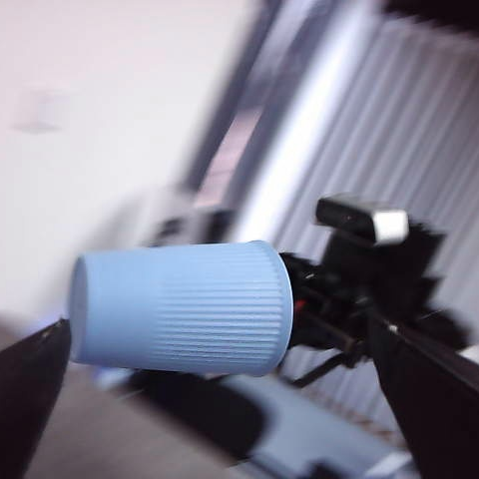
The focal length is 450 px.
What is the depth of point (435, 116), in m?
2.83
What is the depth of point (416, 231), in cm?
37.4
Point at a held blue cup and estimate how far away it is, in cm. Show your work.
Position in the image: (182, 306)
Edges: (68, 308), (292, 308)
Apparent size = 292 − 68 = 224 px
Actual size ≈ 12.2 cm
Depth = focal length × actual size ÷ apparent size = 450 × 12.2 ÷ 224 = 24.5 cm
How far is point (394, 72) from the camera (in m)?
2.90
